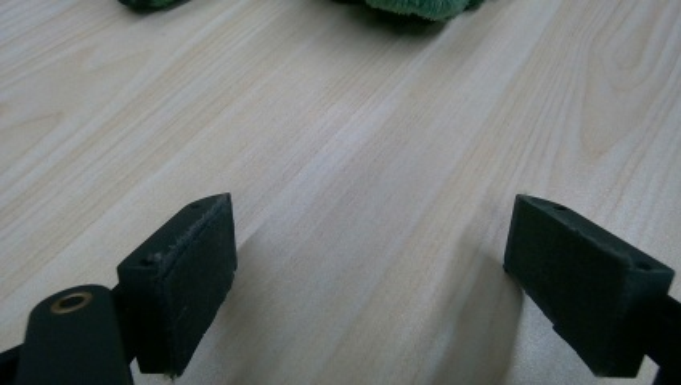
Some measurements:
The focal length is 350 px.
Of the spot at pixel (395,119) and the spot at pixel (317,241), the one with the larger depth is the spot at pixel (395,119).
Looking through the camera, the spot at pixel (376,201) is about 114 millimetres away.
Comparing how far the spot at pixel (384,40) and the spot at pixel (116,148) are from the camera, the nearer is the spot at pixel (116,148).
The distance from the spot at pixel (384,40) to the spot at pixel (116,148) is 113 millimetres.
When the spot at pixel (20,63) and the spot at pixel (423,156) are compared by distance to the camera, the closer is the spot at pixel (423,156).
